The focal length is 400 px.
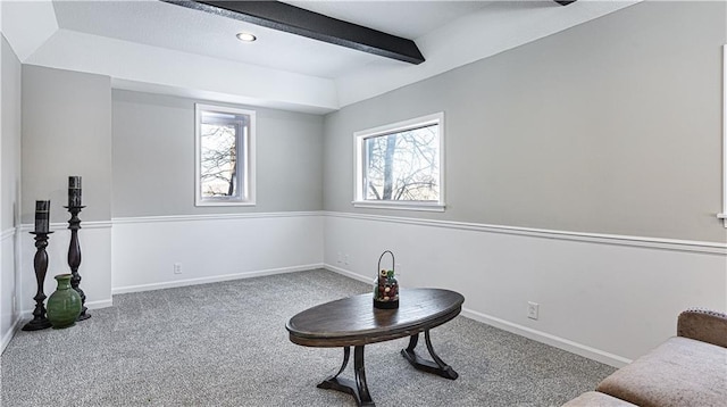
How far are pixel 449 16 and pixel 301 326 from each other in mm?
2836

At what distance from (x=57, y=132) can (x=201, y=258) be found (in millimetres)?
2032

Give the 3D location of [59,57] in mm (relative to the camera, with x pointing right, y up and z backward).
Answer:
(-2851, 1370, -3748)

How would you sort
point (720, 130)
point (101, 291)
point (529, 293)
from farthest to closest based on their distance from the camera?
point (101, 291), point (529, 293), point (720, 130)

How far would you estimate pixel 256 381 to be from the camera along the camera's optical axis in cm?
244

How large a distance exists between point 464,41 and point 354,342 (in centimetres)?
285

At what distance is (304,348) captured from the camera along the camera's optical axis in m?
2.94

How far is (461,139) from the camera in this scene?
3.75 meters

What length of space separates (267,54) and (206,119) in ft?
4.48

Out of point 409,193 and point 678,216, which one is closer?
point 678,216

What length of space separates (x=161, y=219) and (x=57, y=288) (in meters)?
1.43

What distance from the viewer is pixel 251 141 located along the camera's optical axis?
5.36m

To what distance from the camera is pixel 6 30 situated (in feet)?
9.77

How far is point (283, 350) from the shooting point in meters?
2.92

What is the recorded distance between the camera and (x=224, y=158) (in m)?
5.34

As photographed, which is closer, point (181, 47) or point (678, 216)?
point (678, 216)

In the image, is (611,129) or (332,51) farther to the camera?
(332,51)

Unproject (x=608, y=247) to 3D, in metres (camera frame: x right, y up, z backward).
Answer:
(1.64, -0.29, -2.68)

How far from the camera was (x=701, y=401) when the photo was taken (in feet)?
4.34

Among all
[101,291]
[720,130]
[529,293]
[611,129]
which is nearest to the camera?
[720,130]

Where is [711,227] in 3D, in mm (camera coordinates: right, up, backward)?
(1949, -137, -2236)

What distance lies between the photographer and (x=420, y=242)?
4246 mm

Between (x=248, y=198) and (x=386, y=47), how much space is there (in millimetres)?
2807
